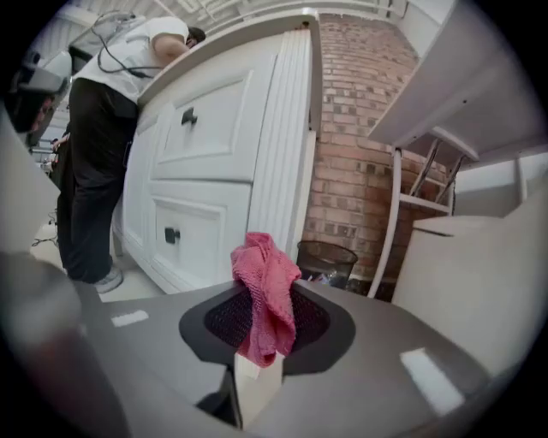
point-to-point distance pixel 215,101–the cloth at 265,291:
29 cm
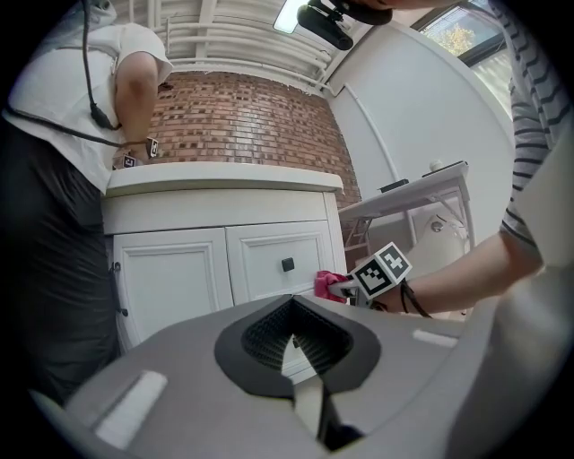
point-to-point distance the red brick wall at 241,125–pixel 317,313:
126 cm
